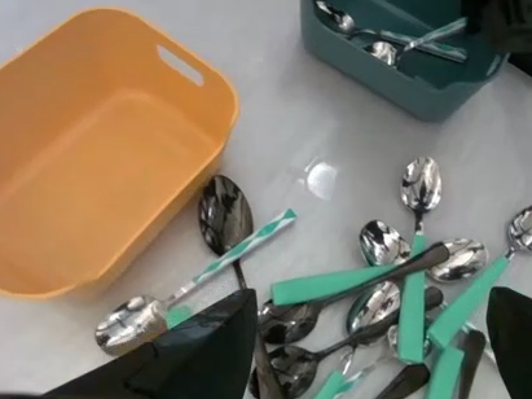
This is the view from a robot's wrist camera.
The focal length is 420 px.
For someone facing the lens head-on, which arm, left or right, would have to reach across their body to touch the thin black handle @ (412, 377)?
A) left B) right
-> B
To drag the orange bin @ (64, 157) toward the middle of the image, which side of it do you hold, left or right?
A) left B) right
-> B
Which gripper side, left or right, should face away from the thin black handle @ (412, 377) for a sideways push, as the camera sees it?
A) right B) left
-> B
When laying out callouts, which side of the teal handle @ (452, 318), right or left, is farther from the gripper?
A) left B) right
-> B
